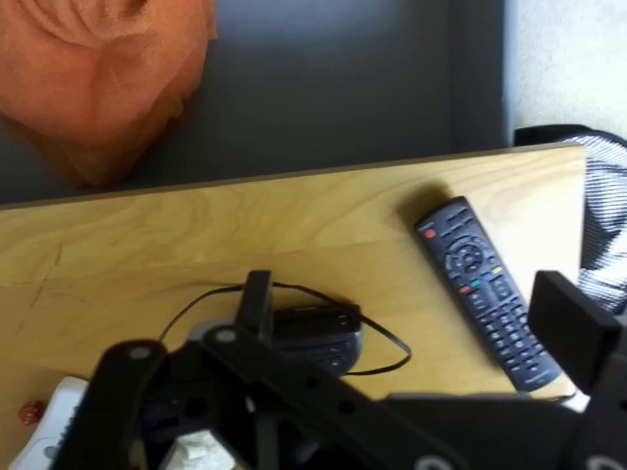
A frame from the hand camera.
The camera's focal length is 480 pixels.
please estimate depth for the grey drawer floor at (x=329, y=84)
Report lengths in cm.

~60.8 cm

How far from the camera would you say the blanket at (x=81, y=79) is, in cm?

~46.6 cm

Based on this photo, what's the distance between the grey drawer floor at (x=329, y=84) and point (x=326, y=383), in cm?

~56.2 cm

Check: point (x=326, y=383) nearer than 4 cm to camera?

nope

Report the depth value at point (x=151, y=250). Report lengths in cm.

~42.3 cm

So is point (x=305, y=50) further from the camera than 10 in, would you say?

yep

